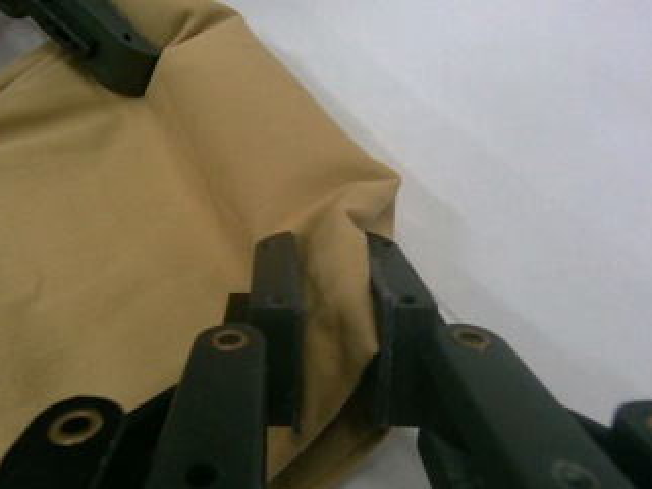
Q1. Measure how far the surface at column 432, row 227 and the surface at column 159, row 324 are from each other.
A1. about 8.1 cm

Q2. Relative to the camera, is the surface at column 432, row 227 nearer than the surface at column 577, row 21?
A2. yep

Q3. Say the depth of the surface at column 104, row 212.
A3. about 14.2 cm

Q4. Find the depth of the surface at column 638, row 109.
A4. about 14.1 cm

